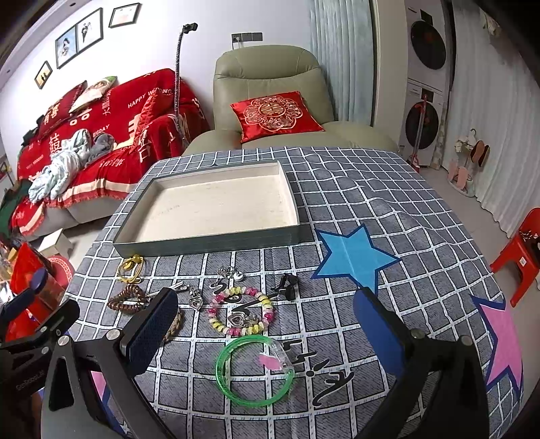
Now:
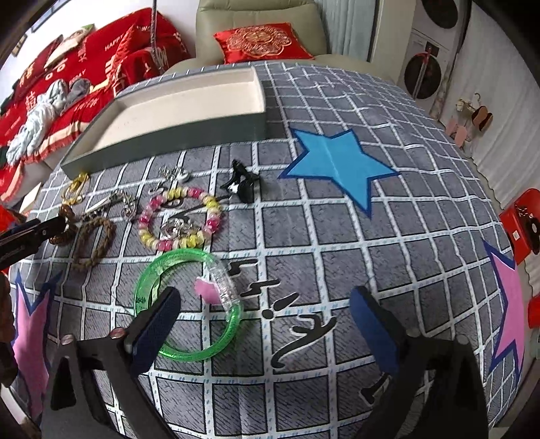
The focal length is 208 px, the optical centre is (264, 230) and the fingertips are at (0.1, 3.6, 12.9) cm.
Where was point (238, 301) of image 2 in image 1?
[292, 367]
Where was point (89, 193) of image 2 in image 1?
[148, 276]
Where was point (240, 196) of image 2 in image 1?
[286, 295]
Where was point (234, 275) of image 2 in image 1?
[286, 350]
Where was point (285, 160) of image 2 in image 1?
[314, 263]
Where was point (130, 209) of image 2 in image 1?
[197, 300]
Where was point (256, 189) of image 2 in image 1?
[296, 289]
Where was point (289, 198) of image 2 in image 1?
[319, 294]
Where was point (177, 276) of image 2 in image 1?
[244, 353]
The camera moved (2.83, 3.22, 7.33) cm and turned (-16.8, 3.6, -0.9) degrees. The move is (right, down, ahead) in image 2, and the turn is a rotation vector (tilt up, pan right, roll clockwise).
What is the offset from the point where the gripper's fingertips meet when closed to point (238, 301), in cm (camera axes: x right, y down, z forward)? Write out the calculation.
Same point in image 1: (292, 367)
Lens distortion: too large to triangulate
Estimated depth ≈ 11.5 cm
Right of the camera ≈ -1.5 cm
Down from the camera ≈ 4.1 cm
Offset = (right, down, depth) − fingertips = (-1.5, 4.1, 11.5) − (0.1, 3.6, 12.9) = (-1.6, 0.5, -1.4) cm
Between the fingers? yes
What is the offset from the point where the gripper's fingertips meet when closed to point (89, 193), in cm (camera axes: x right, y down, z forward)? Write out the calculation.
Same point in image 1: (148, 276)
Lens distortion: too large to triangulate
Estimated depth ≈ 18.2 cm
Right of the camera ≈ -21.1 cm
Down from the camera ≈ -4.5 cm
Offset = (right, down, depth) − fingertips = (-21.1, -4.5, 18.2) − (0.1, 3.6, 12.9) = (-21.2, -8.1, 5.3) cm
Between the fingers? no
